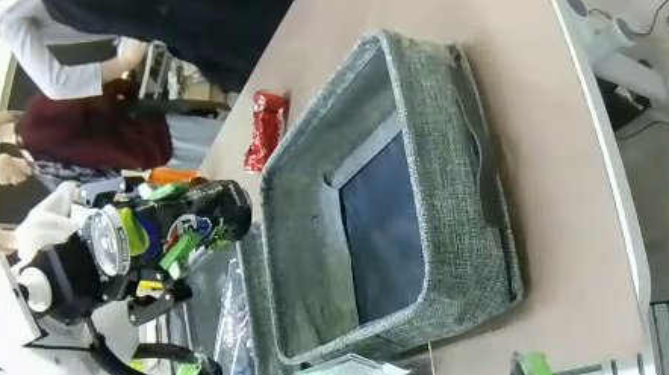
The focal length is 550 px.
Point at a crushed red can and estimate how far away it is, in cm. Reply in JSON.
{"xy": [271, 106], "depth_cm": 78.5}
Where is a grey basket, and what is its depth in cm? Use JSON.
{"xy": [395, 86], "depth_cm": 36.6}
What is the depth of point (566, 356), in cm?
33.0
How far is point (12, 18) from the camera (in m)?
1.17
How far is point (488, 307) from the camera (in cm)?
36.3
